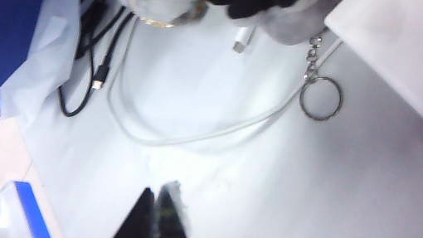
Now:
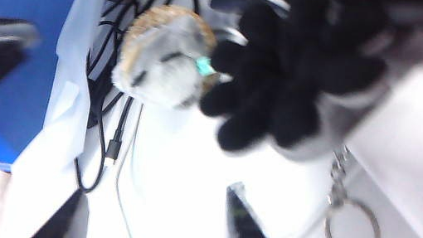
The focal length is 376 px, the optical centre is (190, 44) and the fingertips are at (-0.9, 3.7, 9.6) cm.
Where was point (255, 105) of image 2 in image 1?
out of view
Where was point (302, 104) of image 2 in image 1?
out of view
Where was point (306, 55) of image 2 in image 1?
out of view
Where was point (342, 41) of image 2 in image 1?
out of view
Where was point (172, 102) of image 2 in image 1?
[171, 15]
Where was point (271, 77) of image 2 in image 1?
out of view
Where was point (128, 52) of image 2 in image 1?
out of view
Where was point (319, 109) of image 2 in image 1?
out of view
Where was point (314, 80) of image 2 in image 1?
out of view
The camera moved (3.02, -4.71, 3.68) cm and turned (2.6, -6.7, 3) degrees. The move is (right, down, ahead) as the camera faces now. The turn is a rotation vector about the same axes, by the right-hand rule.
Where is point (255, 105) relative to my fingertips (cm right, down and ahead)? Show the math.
Same point in image 1: out of view, so can't triangulate
Depth by eye ≈ 15.0 cm
Right of the camera = (x - centre x) · depth / focal length = (255 - 190) · 15.0 / 376 = 2.6 cm
Down from the camera = (y - centre y) · depth / focal length = (105 - 44) · 15.0 / 376 = 2.4 cm
From the fingertips = (right, down, depth) - fingertips = (2.6, 2.4, 15.0) - (-0.9, 3.7, 9.6) = (3.5, -1.3, 5.4) cm
Between the fingers? no
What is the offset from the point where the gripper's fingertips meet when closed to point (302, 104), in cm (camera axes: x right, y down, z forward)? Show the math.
Same point in image 1: out of view, so can't triangulate
Depth by eye ≈ 13.1 cm
Right of the camera = (x - centre x) · depth / focal length = (302 - 190) · 13.1 / 376 = 3.9 cm
Down from the camera = (y - centre y) · depth / focal length = (104 - 44) · 13.1 / 376 = 2.1 cm
From the fingertips = (right, down, depth) - fingertips = (3.9, 2.1, 13.1) - (-0.9, 3.7, 9.6) = (4.8, -1.6, 3.5) cm
Between the fingers? no
